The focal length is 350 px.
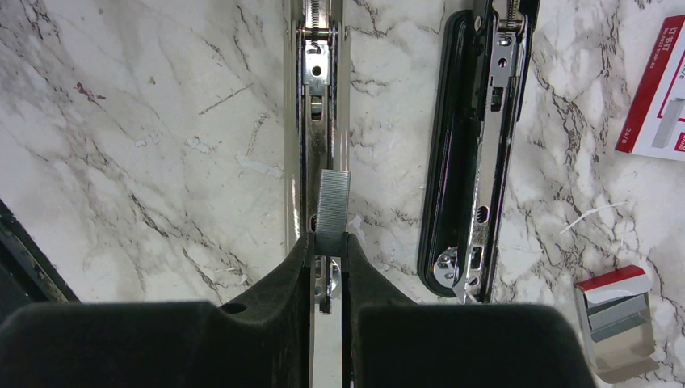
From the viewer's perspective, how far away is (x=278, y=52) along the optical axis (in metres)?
0.173

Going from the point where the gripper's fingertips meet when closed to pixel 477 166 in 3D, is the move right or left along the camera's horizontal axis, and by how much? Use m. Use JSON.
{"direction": "right", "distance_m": 0.069}

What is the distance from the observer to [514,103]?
0.158 meters

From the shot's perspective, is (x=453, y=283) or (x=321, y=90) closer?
(x=321, y=90)

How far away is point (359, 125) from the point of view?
0.186 m

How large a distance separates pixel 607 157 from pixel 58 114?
29.7 centimetres

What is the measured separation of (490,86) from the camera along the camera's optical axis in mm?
156

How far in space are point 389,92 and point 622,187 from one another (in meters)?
0.150

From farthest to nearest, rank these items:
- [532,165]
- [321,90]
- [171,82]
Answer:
1. [532,165]
2. [171,82]
3. [321,90]

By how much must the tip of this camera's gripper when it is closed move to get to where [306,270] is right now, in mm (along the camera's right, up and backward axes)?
(-6, -3, 48)

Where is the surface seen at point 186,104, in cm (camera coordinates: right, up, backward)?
(-8.1, 4.7, -17.9)

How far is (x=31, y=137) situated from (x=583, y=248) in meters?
0.320

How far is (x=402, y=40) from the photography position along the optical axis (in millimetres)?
174

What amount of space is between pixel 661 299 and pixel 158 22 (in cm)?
34.3

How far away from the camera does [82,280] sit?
0.208m

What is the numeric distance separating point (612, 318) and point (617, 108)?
13.4 cm

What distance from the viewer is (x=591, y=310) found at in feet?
0.725

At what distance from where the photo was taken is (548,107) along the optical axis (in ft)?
0.613

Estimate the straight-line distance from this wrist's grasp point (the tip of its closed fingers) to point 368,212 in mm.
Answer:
57

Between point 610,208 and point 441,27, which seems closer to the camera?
point 441,27

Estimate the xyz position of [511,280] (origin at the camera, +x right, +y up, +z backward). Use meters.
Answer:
(0.106, -0.053, -0.221)

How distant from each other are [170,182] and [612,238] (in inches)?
10.41

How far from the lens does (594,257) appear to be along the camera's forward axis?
0.716 feet

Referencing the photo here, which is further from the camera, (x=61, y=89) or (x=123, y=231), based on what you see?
(x=123, y=231)

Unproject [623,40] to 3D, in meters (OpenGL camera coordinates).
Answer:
(0.143, 0.080, -0.178)

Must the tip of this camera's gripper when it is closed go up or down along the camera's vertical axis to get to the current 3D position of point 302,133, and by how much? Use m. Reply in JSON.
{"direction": "up", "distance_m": 0.047}

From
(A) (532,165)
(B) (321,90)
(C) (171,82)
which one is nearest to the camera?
(B) (321,90)
